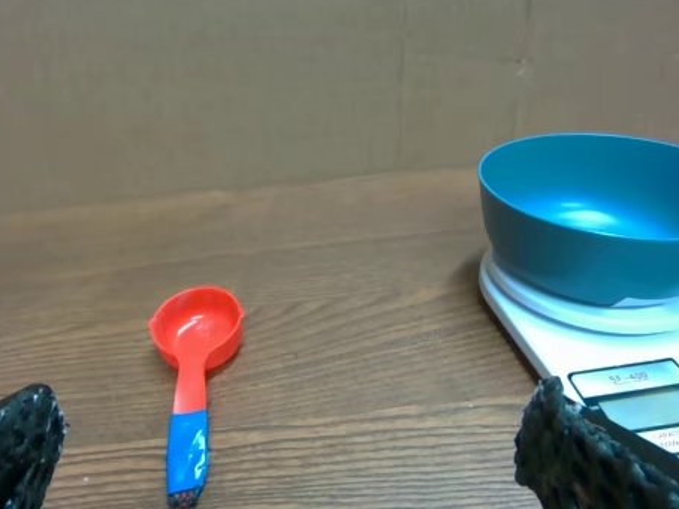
<question>To move the blue bowl at <624, 216> to the centre of the picture, should it be slid left or right?</question>
<answer>Left</answer>
<question>In a right-to-left scan of the image, is the blue bowl at <624, 216> met after or before the midpoint?</question>
<answer>Before</answer>
